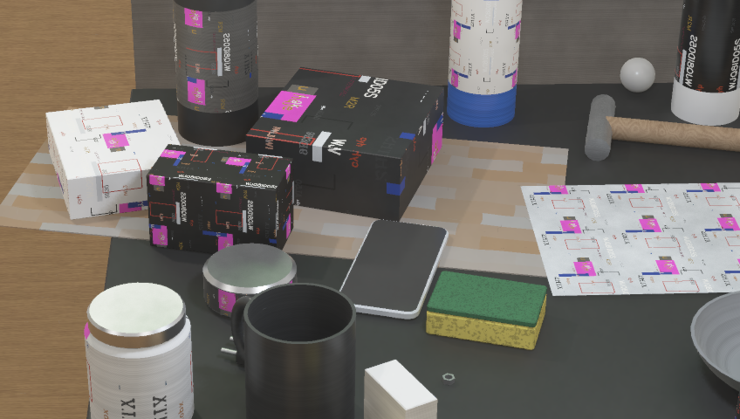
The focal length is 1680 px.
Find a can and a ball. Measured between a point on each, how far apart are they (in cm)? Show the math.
Can: pixel (244, 274), depth ≈ 151.0 cm
Ball: pixel (637, 74), depth ≈ 191.1 cm
Gap in the image plane ≈ 46.7 cm
Depth gap = 191.1 - 151.0 = 40.1 cm
Straight-line distance = sqrt(gap in the image plane^2 + depth gap^2) = sqrt(46.7^2 + 40.1^2) = 61.6 cm
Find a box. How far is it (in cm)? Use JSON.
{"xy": [352, 140], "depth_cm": 166.0}
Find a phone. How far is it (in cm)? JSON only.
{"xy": [394, 268], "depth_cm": 157.2}
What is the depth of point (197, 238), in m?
1.60
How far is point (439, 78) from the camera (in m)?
2.15
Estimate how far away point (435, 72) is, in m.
2.15
